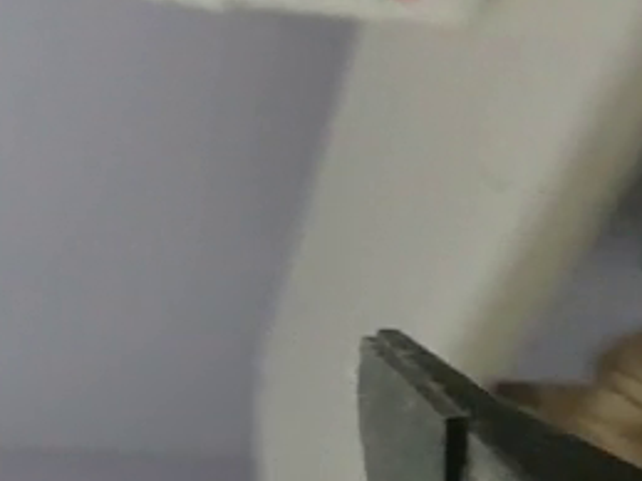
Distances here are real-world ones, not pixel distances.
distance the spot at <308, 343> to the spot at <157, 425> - 16.8 inches.
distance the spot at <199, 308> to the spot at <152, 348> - 2.7 inches.
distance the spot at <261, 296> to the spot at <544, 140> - 21.0 inches.
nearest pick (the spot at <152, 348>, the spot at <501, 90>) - The spot at <501, 90>.
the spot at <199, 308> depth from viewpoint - 30.7 inches.
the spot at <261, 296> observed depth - 30.5 inches.
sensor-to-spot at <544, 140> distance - 10.1 inches.
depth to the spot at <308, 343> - 21.1 inches.
